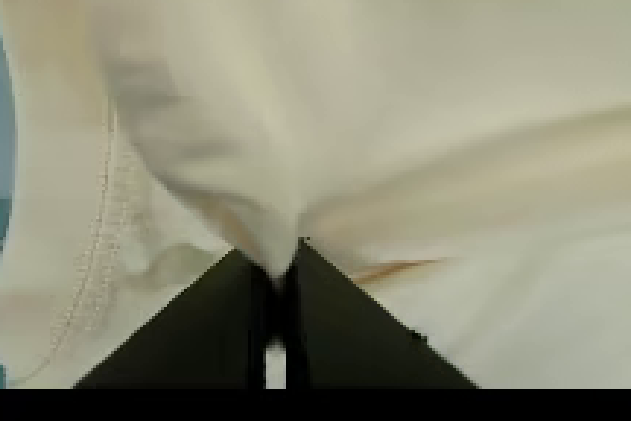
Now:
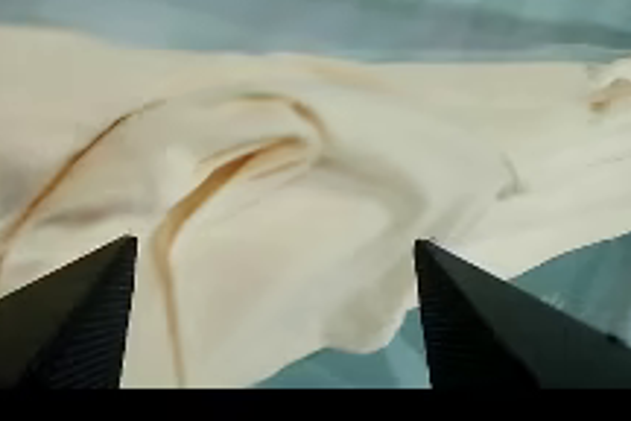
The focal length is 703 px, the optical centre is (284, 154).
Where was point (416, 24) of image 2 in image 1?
out of view
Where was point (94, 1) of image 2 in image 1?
out of view
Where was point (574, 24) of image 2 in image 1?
out of view
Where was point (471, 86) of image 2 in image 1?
out of view
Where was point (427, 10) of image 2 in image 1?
out of view
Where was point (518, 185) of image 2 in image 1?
out of view
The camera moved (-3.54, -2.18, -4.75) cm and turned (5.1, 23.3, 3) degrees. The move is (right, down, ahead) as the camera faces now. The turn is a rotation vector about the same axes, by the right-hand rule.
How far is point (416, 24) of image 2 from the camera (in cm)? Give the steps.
Same point in image 1: out of view, so can't triangulate
Depth by eye ≈ 28.5 cm
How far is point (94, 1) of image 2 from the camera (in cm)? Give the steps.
Same point in image 1: out of view, so can't triangulate
Depth by eye ≈ 19.1 cm
